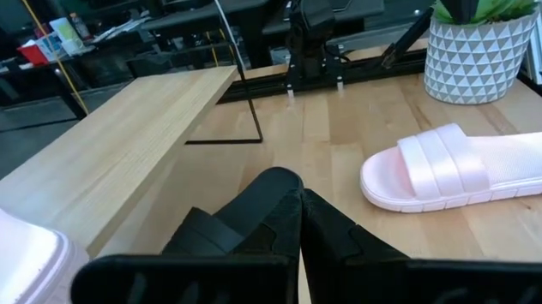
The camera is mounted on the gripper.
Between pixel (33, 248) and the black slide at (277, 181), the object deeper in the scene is the black slide at (277, 181).
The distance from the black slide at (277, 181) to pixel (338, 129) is 17.4cm.
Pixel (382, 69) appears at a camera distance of 57.8cm.
